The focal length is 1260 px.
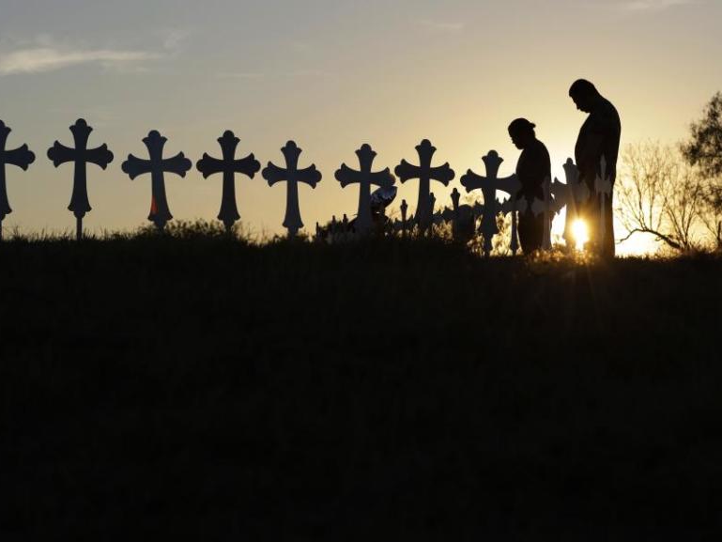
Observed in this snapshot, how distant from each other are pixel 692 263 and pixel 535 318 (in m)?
4.67

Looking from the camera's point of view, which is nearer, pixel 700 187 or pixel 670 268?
pixel 670 268

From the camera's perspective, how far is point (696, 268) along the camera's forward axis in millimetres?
14193

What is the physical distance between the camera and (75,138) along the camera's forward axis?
20100 millimetres

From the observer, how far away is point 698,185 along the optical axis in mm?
37400

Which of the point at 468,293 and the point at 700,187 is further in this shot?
the point at 700,187

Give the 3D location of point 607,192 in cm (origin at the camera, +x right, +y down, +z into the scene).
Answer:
(332, -106, 1694)

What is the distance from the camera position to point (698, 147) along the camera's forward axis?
37056 millimetres

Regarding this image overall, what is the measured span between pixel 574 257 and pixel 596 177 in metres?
2.84

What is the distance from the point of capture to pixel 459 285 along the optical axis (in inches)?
461

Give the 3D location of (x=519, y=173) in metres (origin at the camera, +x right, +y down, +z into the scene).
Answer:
(2.32, -1.43, 18.40)

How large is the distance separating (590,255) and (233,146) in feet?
24.8

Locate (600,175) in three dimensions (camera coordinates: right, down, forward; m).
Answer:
(3.19, -1.27, 16.77)

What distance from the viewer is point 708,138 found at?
3700 cm

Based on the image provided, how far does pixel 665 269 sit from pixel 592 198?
11.1ft

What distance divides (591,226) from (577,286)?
569 centimetres

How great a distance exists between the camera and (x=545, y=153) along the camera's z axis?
1831 cm

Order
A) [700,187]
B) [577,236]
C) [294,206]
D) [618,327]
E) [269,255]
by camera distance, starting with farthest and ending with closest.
1. [700,187]
2. [294,206]
3. [577,236]
4. [269,255]
5. [618,327]

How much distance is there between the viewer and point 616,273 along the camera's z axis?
12952mm

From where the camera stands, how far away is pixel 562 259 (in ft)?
45.8

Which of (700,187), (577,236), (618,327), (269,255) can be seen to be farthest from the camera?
(700,187)

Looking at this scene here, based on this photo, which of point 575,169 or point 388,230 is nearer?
point 388,230

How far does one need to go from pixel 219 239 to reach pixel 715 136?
25827 mm
